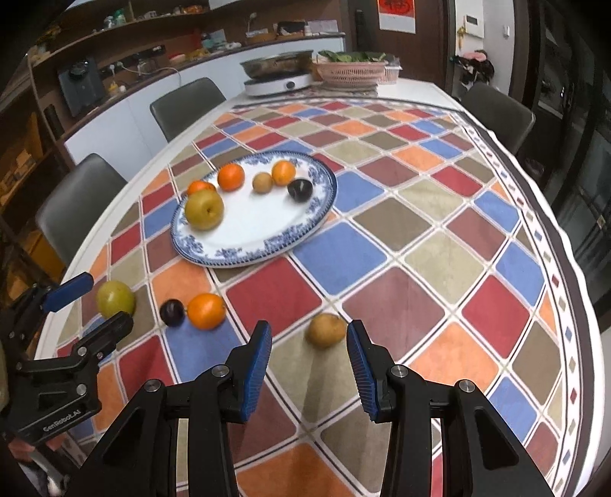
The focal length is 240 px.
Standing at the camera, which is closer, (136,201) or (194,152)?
(136,201)

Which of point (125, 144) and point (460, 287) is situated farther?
point (125, 144)

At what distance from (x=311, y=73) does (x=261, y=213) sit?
2.316ft

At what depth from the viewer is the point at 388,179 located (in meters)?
0.29

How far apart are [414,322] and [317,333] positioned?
0.08 meters

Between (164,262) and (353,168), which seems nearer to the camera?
(164,262)

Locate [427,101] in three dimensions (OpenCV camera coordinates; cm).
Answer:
(36.6, -50.1, 53.4)

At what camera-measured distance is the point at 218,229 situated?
26.4cm

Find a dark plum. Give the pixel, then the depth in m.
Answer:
(172,312), 0.184 m

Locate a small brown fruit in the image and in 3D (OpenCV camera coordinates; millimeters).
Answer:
[326,330], at (12, 47, 160)

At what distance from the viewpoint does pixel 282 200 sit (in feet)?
0.92

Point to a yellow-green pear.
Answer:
[116,298]

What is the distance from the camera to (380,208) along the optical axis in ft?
0.84

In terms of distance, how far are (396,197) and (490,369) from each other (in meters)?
0.22

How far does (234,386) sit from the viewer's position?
2.88 inches

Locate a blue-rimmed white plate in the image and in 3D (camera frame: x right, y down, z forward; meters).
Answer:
(229,259), at (-0.077, -0.004, 0.221)

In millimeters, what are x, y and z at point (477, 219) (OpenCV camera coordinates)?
(210, -55, 235)

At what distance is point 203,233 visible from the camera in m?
0.26

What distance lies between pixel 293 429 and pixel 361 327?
3.89 inches

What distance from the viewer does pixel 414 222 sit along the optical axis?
24.0 cm

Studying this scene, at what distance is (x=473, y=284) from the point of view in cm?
18.7
